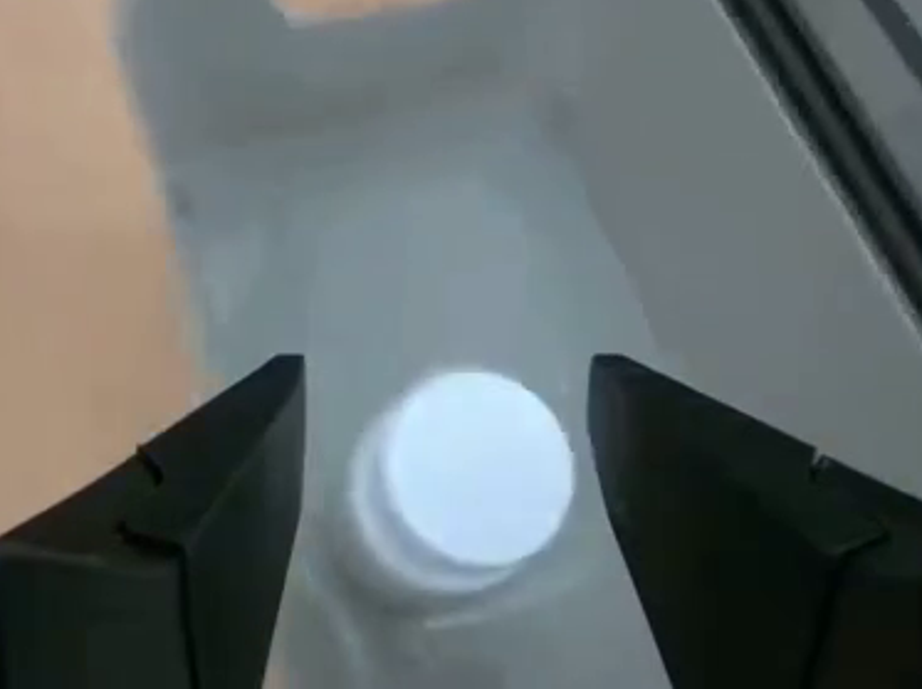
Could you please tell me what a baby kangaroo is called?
A joey.

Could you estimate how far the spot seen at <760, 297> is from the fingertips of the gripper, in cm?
approximately 13.0 cm

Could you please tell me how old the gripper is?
Sorry, the photo can't show its age.

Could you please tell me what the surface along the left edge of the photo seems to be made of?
It looks like wood.

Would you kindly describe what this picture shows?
Two black gripper fingers are on either side of a white object with a round, flat top, which sits in a greyish container-like area beside a tan surface.

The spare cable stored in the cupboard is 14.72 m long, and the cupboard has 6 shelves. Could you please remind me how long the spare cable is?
The spare cable is 14.72 m long.

